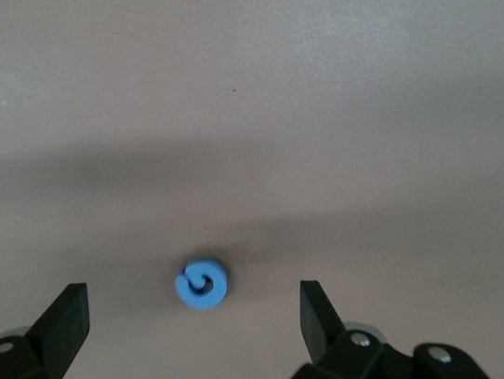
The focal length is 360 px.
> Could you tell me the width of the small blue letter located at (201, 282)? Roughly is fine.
About 3 centimetres, judging by the image.
